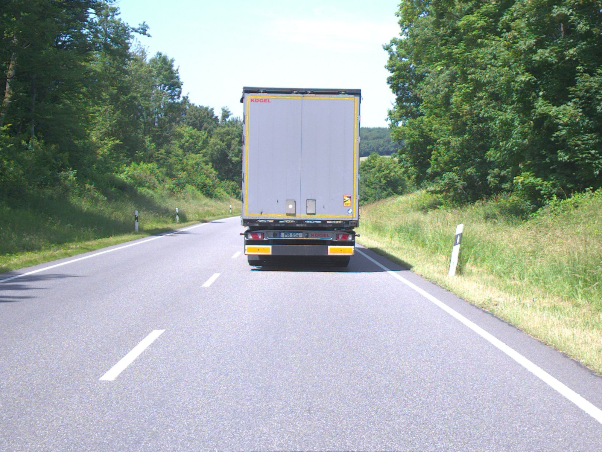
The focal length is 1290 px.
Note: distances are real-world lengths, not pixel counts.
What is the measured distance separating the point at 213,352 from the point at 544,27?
2762cm

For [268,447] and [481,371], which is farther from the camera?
[481,371]

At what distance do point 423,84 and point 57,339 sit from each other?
64367 mm

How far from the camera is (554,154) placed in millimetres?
40289

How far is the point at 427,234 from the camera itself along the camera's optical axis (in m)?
48.0

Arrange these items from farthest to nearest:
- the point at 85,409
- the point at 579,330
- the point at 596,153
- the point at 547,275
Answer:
the point at 596,153 → the point at 547,275 → the point at 579,330 → the point at 85,409

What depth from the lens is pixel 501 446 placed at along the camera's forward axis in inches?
318

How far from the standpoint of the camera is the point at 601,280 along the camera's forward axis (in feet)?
65.1

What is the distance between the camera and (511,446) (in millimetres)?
8087

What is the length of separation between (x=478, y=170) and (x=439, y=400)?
5071 cm

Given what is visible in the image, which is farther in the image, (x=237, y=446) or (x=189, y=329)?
(x=189, y=329)

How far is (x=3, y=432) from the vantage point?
337 inches

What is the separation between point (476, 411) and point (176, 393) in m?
2.44

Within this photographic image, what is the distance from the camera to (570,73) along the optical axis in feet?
124

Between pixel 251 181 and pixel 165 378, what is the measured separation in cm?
1561

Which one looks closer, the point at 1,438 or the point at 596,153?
the point at 1,438

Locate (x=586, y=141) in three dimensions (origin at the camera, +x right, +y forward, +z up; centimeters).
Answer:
(812, 3653, 239)

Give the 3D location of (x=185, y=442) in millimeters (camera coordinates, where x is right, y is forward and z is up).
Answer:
(-734, 8230, -1364)

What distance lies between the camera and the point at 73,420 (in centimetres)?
910

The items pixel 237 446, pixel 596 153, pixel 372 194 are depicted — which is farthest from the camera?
pixel 596 153

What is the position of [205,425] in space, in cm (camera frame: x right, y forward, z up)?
(-66, 895, -137)

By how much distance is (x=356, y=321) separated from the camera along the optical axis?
16.7 metres

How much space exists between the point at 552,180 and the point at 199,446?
32.4 meters
